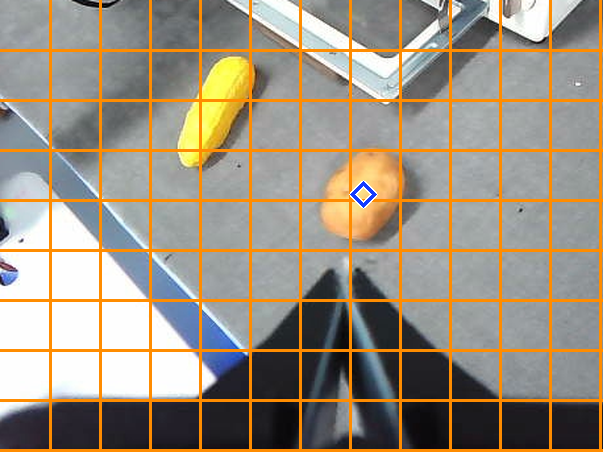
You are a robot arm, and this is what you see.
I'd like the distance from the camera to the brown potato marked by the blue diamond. 50.3 centimeters
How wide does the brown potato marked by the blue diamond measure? 6.5 centimeters
